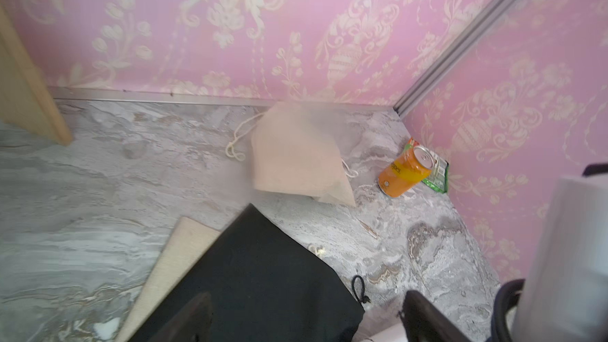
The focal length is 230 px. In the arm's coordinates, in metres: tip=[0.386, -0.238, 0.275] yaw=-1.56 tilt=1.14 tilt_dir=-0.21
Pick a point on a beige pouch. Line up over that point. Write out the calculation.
Beige pouch: at (298, 166)
Going straight down, the gripper lands at: (219, 334)
Gap right in the picture ≈ 0.072 m
Gap up in the picture ≈ 0.222 m
Picture right, in the arm's axes = (cos(yaw), sin(yaw)) = (cos(-1.56), sin(-1.56)) = (0.011, -1.000)
Picture up, in the arm's axes = (-sin(yaw), cos(yaw)) = (1.000, 0.011)
Move = gap right × picture right + gap up × picture up = 0.072 × (0.011, -1.000) + 0.222 × (1.000, 0.011) = (0.223, -0.070) m
Goal = tip + move = (0.386, -0.238) + (0.223, -0.070) = (0.609, -0.308) m
Distance to move = √(0.223² + (-0.070)²) = 0.234 m
Lined up already (within 0.02 m)? 0.234 ≥ 0.02, so no
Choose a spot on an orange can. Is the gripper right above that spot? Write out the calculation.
Orange can: at (411, 167)
Going straight down, the gripper lands at: (219, 334)
Gap right in the picture ≈ 0.297 m
Gap up in the picture ≈ 0.262 m
Picture right, in the arm's axes = (cos(yaw), sin(yaw)) = (cos(-1.56), sin(-1.56)) = (0.011, -1.000)
Picture up, in the arm's axes = (-sin(yaw), cos(yaw)) = (1.000, 0.011)
Move = gap right × picture right + gap up × picture up = 0.297 × (0.011, -1.000) + 0.262 × (1.000, 0.011) = (0.265, -0.294) m
Goal = tip + move = (0.386, -0.238) + (0.265, -0.294) = (0.651, -0.532) m
Distance to move = √(0.265² + (-0.294)²) = 0.396 m
Lined up (within 0.02 m)? 0.396 ≥ 0.02, so no
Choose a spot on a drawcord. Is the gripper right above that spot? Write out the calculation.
Drawcord: at (363, 299)
Going straight down, the gripper lands at: (219, 334)
Gap right in the picture ≈ 0.219 m
Gap up in the picture ≈ 0.050 m
Picture right, in the arm's axes = (cos(yaw), sin(yaw)) = (cos(-1.56), sin(-1.56)) = (0.011, -1.000)
Picture up, in the arm's axes = (-sin(yaw), cos(yaw)) = (1.000, 0.011)
Move = gap right × picture right + gap up × picture up = 0.219 × (0.011, -1.000) + 0.050 × (1.000, 0.011) = (0.052, -0.218) m
Goal = tip + move = (0.386, -0.238) + (0.052, -0.218) = (0.438, -0.456) m
Distance to move = √(0.052² + (-0.218)²) = 0.224 m
Lined up (within 0.02 m)? 0.224 ≥ 0.02, so no
